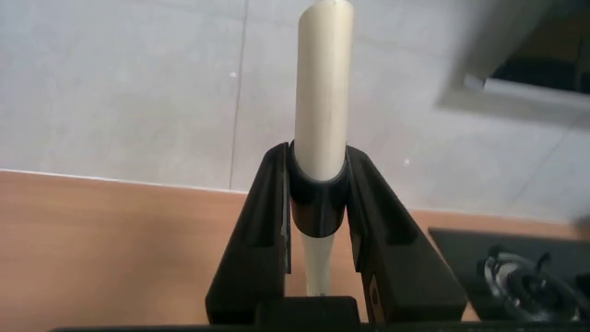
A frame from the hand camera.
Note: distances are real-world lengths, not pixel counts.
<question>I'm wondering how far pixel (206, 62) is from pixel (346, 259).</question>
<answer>Looks like 47.9 centimeters.</answer>
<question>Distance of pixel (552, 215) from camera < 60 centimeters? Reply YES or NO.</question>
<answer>NO</answer>
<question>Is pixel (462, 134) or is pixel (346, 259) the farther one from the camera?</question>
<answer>Pixel (462, 134) is further.</answer>
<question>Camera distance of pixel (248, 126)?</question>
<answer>Roughly 66.6 centimeters.</answer>
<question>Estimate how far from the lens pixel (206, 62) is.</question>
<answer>57.1 centimeters or so.</answer>
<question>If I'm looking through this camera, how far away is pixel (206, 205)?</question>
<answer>Estimated at 68.1 centimeters.</answer>
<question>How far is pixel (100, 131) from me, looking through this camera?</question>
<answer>Roughly 64.2 centimeters from the viewpoint.</answer>
